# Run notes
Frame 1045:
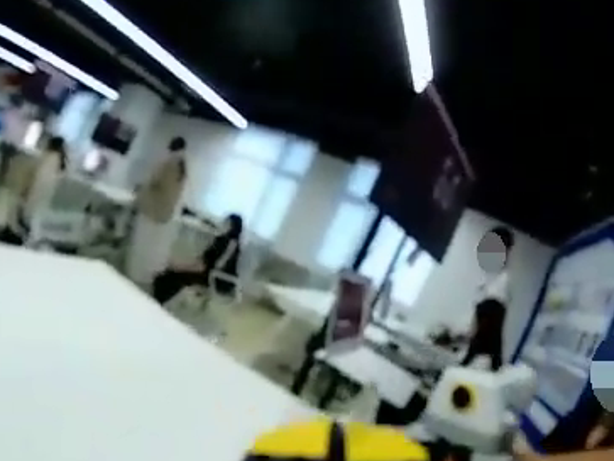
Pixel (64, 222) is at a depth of 2.20 m.
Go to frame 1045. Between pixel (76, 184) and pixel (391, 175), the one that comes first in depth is pixel (391, 175).
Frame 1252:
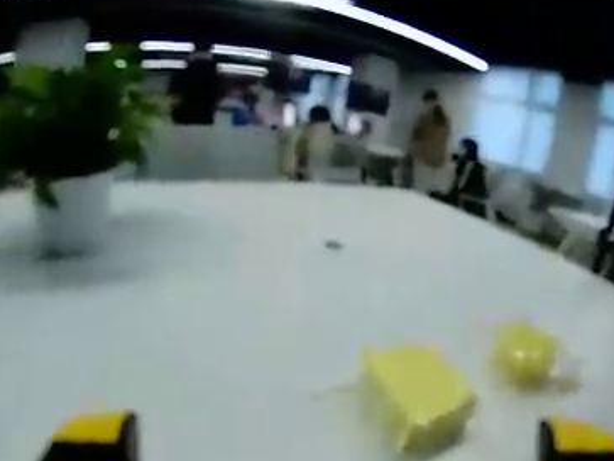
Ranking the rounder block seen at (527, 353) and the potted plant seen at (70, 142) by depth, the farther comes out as the potted plant.
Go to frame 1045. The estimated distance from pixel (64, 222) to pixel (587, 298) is 4.13 m.
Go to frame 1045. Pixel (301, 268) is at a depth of 4.49 m.
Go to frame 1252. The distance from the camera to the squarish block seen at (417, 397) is 0.25 m.
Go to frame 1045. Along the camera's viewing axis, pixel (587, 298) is 2.17 m out.
